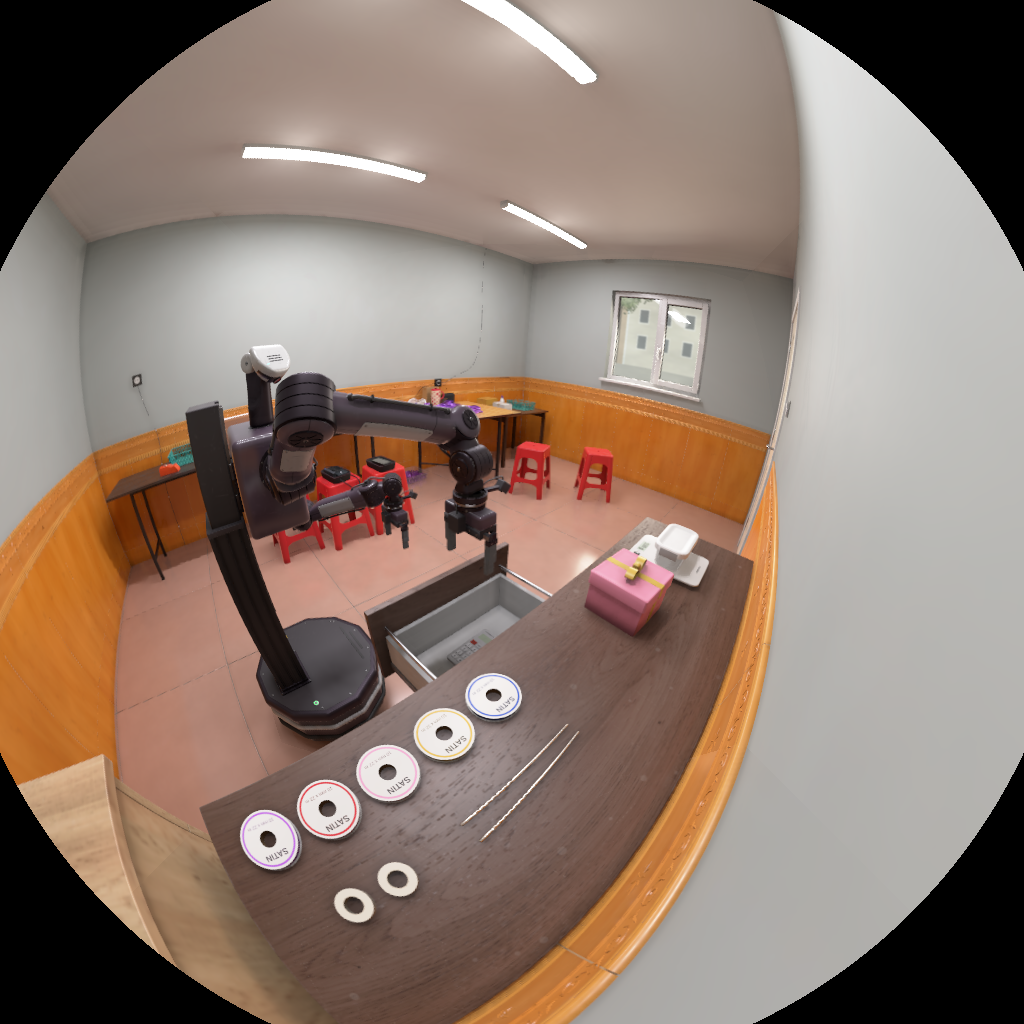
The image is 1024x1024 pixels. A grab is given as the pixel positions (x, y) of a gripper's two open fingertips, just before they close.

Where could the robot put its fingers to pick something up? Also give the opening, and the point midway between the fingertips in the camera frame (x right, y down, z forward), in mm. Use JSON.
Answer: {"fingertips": [[395, 902], [402, 855]], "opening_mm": 70, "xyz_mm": [-133, 433, 217]}

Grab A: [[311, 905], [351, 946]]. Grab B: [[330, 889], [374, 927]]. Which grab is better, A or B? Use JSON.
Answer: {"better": "B", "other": "misses"}

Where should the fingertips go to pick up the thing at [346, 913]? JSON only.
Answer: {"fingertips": [[349, 881], [361, 930]]}

